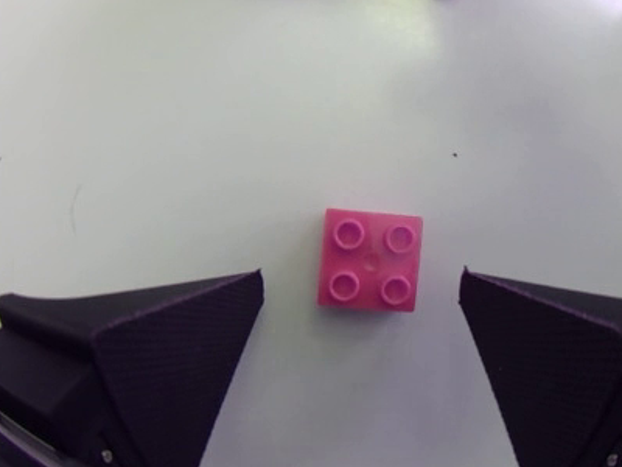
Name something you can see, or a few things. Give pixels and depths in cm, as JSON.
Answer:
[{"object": "desk", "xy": [190, 122], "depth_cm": 13.3}, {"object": "small pink brick", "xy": [372, 260], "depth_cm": 10.8}]

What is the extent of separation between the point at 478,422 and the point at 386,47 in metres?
0.165

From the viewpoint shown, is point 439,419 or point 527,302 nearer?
point 527,302

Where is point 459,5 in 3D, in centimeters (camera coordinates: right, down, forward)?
(6.5, -10.2, 12.5)

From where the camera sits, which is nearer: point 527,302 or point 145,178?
point 527,302

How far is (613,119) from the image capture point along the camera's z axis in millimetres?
120

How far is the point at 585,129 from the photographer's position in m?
0.121

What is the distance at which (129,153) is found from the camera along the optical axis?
13.5 centimetres

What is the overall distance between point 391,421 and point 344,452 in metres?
0.025

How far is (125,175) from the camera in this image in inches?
5.31

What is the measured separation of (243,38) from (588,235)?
17.6 cm

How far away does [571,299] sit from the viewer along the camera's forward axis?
6.1cm

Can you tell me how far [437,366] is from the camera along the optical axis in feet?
0.416

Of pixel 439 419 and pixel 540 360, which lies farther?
pixel 439 419

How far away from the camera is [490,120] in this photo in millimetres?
125

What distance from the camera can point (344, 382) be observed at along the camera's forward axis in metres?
0.129

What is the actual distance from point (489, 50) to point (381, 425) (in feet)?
0.545

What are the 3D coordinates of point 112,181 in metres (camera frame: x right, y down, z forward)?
(-0.087, -0.019, 0.135)
